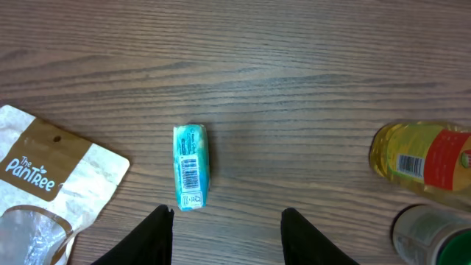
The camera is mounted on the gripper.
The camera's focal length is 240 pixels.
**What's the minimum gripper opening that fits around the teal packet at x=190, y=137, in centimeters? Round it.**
Approx. 3 cm

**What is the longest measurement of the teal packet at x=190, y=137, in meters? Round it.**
Approx. 0.07 m

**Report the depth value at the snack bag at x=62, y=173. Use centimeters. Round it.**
Approx. 23 cm

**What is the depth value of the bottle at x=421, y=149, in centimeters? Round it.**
Approx. 19 cm

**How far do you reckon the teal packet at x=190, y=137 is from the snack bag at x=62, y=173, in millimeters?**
Approx. 139 mm

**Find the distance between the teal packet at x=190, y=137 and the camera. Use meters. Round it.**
Approx. 0.21 m

